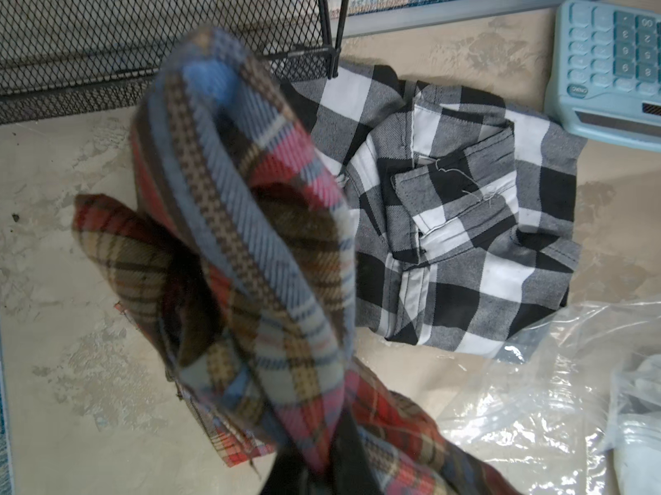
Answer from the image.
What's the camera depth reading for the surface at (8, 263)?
About 273 mm
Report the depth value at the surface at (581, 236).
About 280 mm
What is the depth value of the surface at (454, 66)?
About 278 mm
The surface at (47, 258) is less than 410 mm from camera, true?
Yes
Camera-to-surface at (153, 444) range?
About 275 mm
